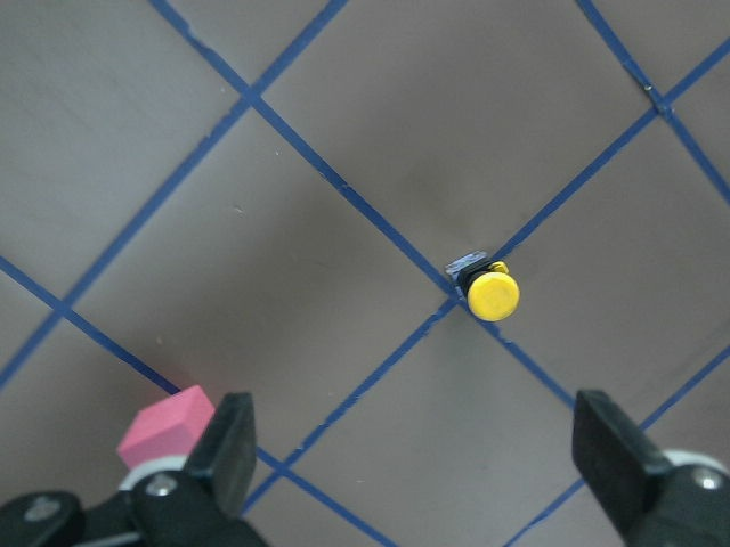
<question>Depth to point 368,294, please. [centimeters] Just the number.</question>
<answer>46.7</answer>
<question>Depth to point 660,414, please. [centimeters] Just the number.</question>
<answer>53.3</answer>
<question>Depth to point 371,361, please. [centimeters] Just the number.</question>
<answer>48.6</answer>
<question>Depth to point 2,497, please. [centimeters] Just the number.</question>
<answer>48.8</answer>
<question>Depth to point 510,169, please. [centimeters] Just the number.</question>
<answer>44.7</answer>
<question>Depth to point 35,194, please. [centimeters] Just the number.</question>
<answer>41.6</answer>
